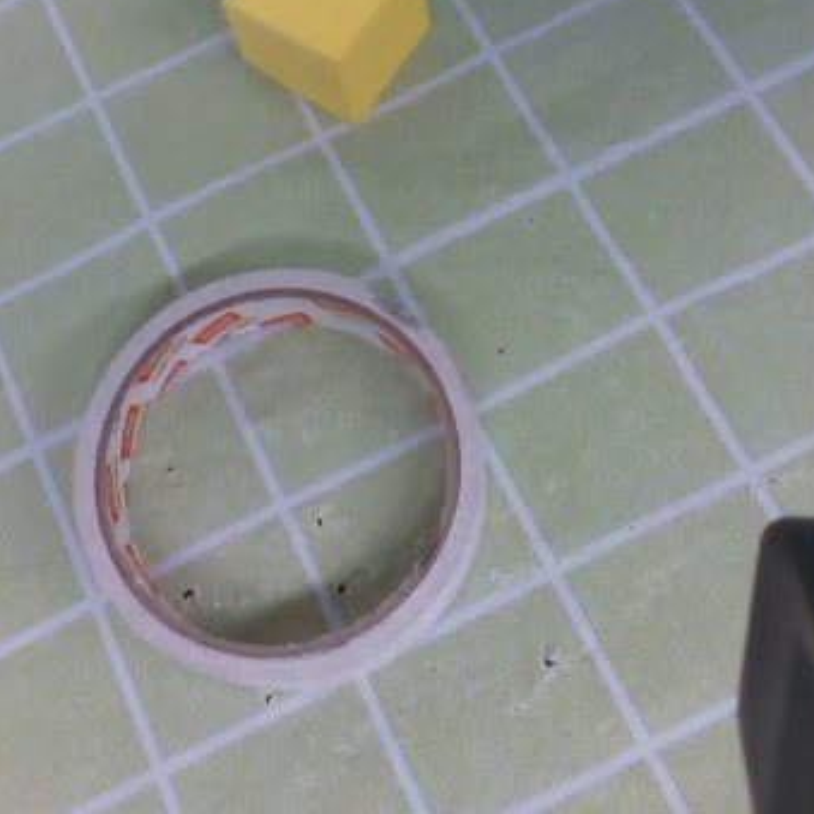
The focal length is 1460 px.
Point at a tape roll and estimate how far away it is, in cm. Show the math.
Pixel: (224, 310)
Opposite edges: (279, 272), (279, 687)
Size in pixels = 687 − 272 = 415 px
True size ≈ 9.3 cm
Depth = focal length × true size / size in pixels = 1460 × 9.3 / 415 = 32.7 cm
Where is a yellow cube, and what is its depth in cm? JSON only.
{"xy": [327, 8], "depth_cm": 34.7}
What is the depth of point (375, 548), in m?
0.332
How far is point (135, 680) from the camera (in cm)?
33.0
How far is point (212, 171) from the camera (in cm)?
37.7
